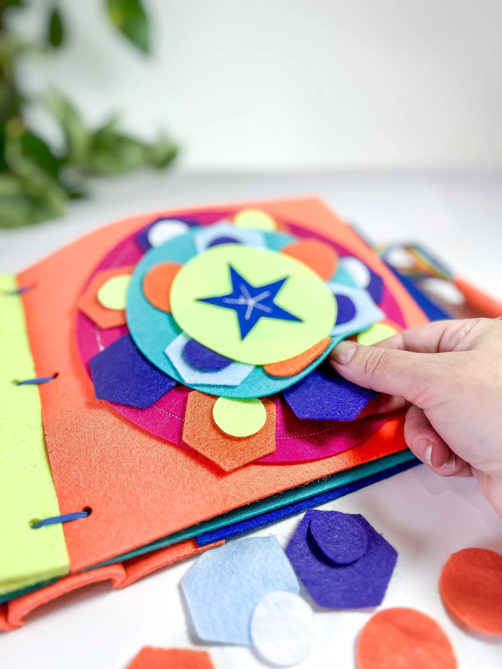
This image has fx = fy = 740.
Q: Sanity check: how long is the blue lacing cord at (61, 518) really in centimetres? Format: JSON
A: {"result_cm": 2.4}
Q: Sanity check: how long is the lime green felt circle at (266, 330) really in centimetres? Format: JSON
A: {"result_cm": 7.9}
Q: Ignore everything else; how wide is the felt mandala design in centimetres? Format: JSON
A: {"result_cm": 14.7}
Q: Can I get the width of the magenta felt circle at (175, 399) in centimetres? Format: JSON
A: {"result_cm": 13.7}
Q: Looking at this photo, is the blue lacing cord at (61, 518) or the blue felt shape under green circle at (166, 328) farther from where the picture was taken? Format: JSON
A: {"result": "blue felt shape under green circle"}
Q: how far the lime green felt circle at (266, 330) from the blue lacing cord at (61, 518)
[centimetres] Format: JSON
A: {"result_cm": 12.0}
